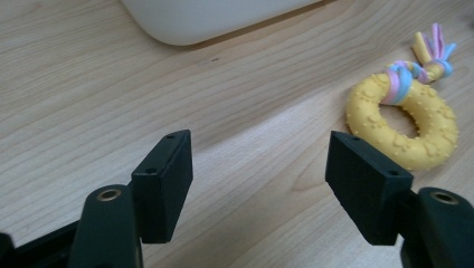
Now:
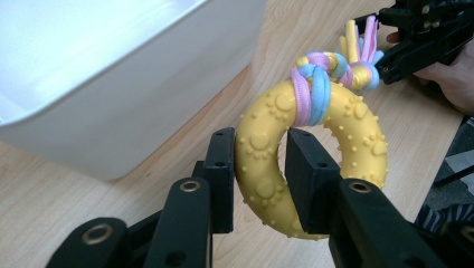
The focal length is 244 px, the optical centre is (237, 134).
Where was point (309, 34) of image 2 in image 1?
out of view
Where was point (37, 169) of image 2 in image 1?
[76, 16]
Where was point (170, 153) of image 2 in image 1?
[249, 45]
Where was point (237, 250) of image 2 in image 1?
hidden
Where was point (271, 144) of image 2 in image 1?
moved
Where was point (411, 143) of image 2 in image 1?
out of view
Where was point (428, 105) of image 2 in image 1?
out of view
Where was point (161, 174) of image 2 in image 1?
[233, 64]
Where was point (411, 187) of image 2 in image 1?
out of view
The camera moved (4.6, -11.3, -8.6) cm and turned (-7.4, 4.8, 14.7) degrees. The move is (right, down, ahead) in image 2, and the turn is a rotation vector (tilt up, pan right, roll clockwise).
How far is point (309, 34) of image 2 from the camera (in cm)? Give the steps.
In image 1: out of view, so can't triangulate
Estimated depth: about 35.0 cm
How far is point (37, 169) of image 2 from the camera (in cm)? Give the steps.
In image 1: (76, 16)
Lens distortion: small
Without the rotation = (76, 16) rotated by (7.4, -4.8, -14.7) degrees = (-1, 20)
Disparity in y = 20 - 169 = -149 px
Pixels from centre = 20 - 134 = -114 px
Depth = (focal length * move down - pixels from centre * move ahead) / disparity = (244 * (-11.3) - (-114) * (-8.6)) / (-149) = (-2757.2 - 980.4) / (-149) = -3737.6 / (-149) = 25.1 cm
